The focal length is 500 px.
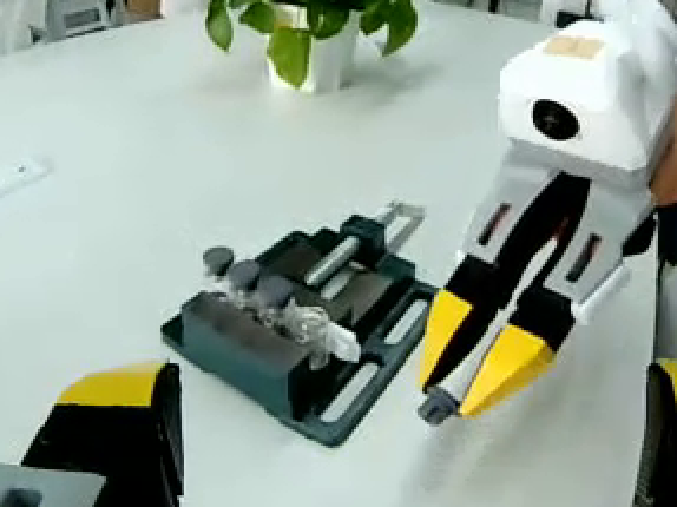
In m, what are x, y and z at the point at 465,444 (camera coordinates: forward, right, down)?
(0.262, 0.068, 0.111)

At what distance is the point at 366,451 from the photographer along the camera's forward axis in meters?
0.258

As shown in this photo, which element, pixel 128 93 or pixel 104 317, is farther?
pixel 128 93

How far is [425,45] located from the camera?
108.1 centimetres

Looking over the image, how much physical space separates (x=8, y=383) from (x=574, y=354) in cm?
37.7

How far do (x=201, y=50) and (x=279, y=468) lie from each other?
2.910 feet

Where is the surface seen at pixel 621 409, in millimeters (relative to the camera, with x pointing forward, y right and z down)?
(273, 175, 109)

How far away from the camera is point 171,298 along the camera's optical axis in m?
0.346

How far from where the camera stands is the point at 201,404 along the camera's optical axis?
0.276 metres

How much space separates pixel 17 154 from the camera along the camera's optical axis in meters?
0.504

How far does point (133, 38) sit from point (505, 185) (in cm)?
103.1

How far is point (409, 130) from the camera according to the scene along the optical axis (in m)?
0.633

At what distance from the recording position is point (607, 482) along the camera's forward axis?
0.760 ft

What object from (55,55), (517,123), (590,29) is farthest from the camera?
(55,55)

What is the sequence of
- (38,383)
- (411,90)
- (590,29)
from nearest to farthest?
(590,29) → (38,383) → (411,90)

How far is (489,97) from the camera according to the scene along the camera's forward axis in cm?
78.4

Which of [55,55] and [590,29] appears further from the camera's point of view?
[55,55]

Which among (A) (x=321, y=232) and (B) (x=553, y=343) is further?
(A) (x=321, y=232)

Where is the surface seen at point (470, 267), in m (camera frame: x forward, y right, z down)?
(0.239, 0.064, 0.008)

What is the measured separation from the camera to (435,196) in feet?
1.615

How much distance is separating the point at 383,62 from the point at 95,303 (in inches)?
30.09

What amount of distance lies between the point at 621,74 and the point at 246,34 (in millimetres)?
1047

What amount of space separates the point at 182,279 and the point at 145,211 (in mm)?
108
